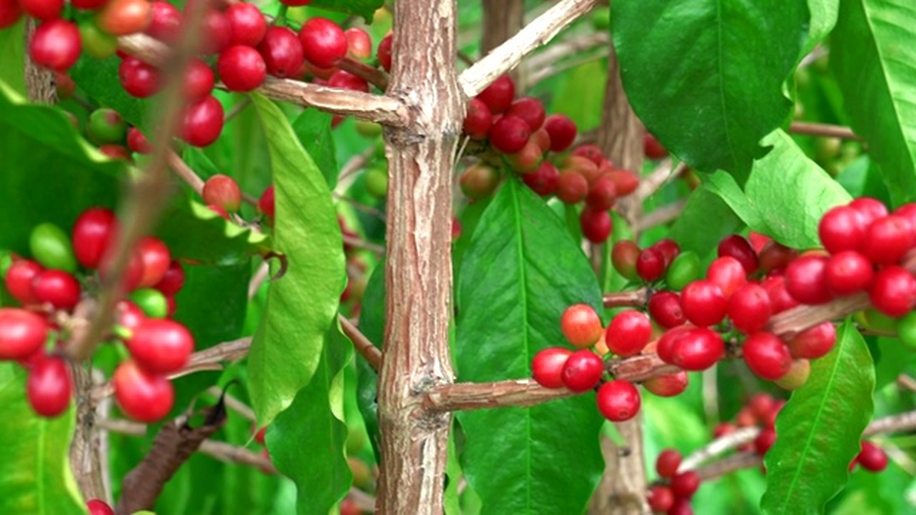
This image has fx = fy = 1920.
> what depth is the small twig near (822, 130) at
That's 27.1 inches.
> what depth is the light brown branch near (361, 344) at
That's 20.8 inches.
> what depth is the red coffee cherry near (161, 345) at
That's 15.6 inches.
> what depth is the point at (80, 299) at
That's 16.5 inches.
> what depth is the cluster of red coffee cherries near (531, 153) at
That's 22.9 inches.
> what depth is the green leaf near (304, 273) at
That's 18.7 inches.
